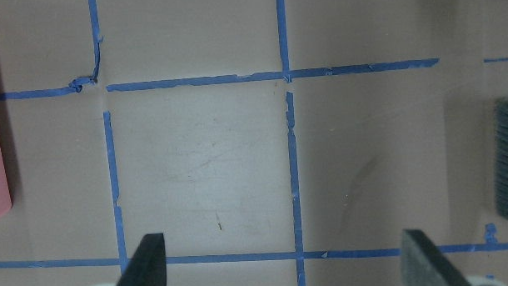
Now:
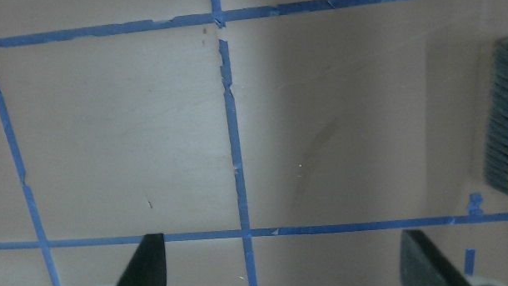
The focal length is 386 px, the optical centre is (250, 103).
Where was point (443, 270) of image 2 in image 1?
on the gripper
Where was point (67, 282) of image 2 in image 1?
out of view
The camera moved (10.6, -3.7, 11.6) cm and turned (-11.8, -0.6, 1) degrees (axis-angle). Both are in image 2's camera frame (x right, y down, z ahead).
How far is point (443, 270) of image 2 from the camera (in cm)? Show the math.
Same point in image 1: it moves with the camera, so can't triangulate
Estimated depth ≈ 11.5 cm
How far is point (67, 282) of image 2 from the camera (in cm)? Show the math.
Same point in image 1: out of view, so can't triangulate
Estimated depth ≈ 46.8 cm
